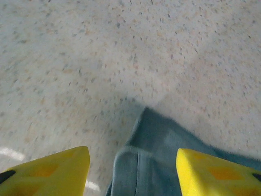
How do I get my jaws over to the t-shirt at pixel (163, 159)? Need all three directions.
A. 3 cm left, 6 cm up and 5 cm forward B. 3 cm right, 6 cm up and 5 cm forward C. 3 cm right, 6 cm down and 5 cm forward D. 3 cm left, 6 cm down and 5 cm forward
C
